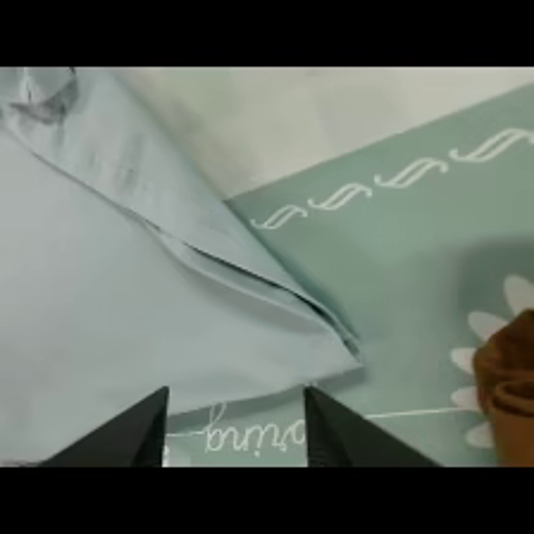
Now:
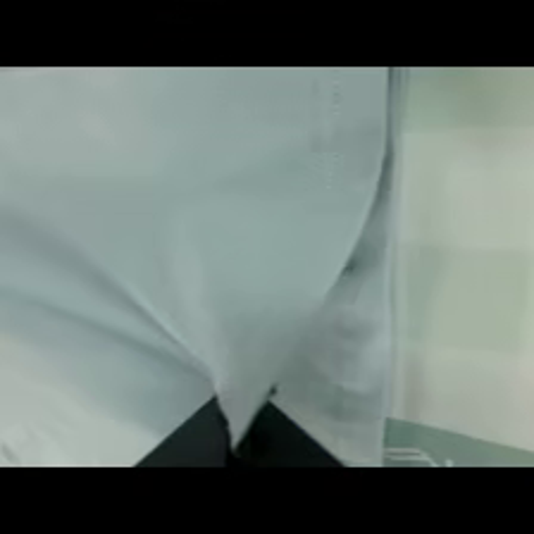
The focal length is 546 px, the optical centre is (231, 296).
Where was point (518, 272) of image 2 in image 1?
out of view
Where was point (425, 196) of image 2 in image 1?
out of view
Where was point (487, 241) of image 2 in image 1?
out of view
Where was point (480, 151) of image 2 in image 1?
out of view
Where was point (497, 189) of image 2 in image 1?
out of view
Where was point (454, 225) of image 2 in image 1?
out of view
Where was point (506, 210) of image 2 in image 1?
out of view
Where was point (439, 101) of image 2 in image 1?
out of view
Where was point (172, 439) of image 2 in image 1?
on the gripper
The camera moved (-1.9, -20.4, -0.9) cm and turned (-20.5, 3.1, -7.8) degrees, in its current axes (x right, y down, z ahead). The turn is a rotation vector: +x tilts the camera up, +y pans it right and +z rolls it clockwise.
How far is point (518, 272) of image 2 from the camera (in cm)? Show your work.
Same point in image 1: out of view, so can't triangulate
Depth ≈ 18.5 cm
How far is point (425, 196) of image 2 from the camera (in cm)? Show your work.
Same point in image 1: out of view, so can't triangulate
Depth ≈ 19.1 cm
